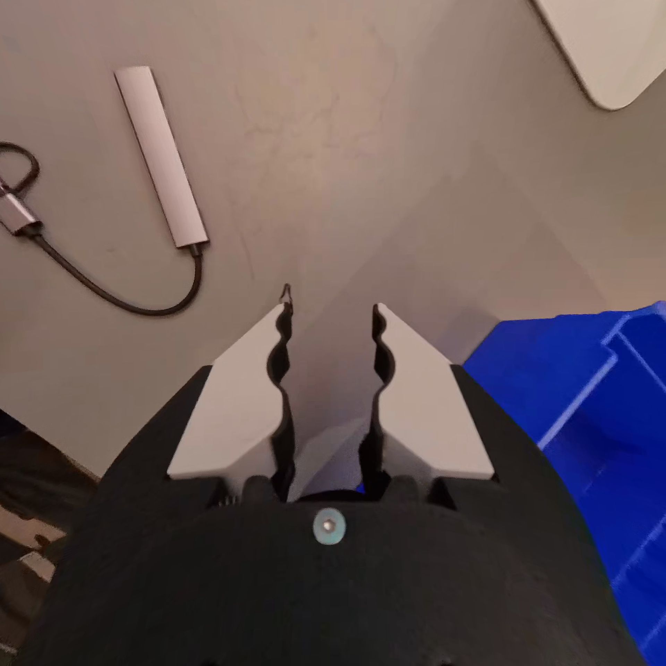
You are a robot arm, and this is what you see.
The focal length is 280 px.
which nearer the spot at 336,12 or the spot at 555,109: the spot at 336,12
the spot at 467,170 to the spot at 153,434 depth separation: 15 cm
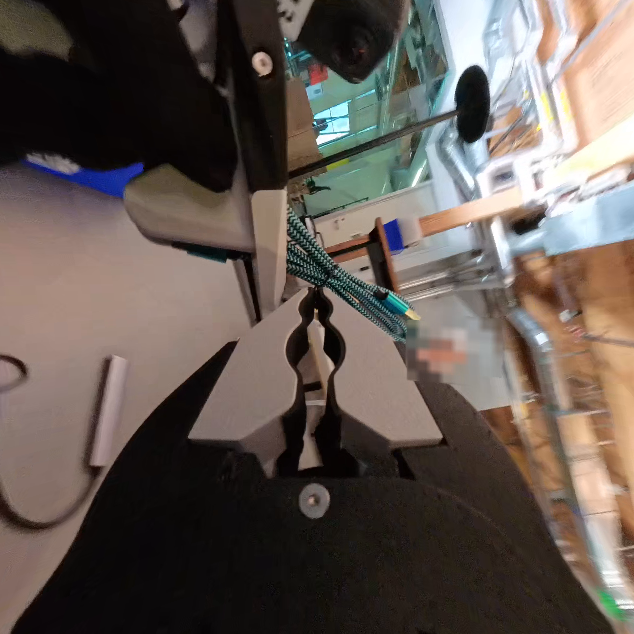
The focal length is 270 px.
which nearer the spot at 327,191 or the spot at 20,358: the spot at 20,358
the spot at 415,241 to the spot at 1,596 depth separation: 157 cm
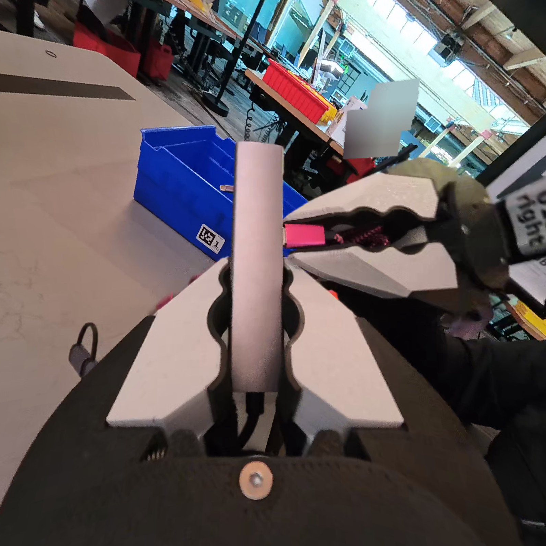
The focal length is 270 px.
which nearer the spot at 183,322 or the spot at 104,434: the spot at 104,434
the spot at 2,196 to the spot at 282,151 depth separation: 16 cm
